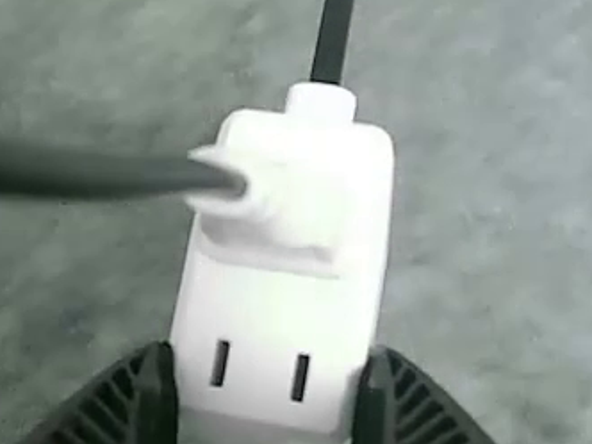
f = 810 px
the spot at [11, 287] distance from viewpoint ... 7 inches
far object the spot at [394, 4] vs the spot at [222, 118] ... the spot at [394, 4]
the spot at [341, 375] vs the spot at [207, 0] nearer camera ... the spot at [341, 375]
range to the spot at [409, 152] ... 10 inches
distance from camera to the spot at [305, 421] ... 5 inches
